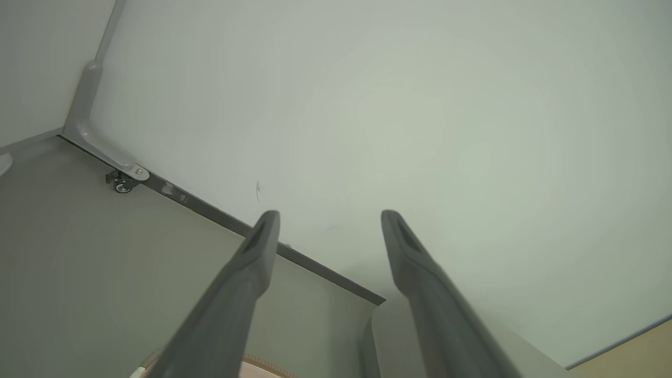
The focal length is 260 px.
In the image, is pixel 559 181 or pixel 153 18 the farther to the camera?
pixel 559 181

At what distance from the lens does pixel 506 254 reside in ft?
3.005

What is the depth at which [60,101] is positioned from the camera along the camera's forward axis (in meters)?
0.509

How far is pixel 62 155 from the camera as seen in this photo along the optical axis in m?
0.609

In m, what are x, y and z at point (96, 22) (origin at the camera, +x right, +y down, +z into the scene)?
(-0.470, -0.310, 0.470)

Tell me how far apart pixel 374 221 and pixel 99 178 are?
764 millimetres

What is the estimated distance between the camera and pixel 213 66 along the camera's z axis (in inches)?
23.16

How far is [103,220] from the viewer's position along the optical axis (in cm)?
56.5

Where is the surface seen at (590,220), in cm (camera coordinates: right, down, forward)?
(88.3, 14.0, 85.6)

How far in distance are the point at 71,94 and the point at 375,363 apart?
973mm

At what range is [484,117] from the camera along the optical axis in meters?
0.670

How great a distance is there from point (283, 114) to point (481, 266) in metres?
0.878

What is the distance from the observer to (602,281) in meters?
1.031

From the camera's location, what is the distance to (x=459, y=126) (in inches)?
26.75

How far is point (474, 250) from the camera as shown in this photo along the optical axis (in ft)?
2.955

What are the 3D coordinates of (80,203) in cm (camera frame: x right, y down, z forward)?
(-58.5, 5.2, 55.8)

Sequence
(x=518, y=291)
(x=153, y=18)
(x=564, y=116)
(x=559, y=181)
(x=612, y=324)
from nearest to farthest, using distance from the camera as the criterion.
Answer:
(x=153, y=18) → (x=564, y=116) → (x=559, y=181) → (x=518, y=291) → (x=612, y=324)

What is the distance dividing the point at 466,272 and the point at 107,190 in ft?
3.798

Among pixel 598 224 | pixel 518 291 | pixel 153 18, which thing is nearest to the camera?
pixel 153 18

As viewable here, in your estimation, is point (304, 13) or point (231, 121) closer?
point (304, 13)

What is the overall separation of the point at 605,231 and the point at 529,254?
0.280 m

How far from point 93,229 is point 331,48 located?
2.176 feet
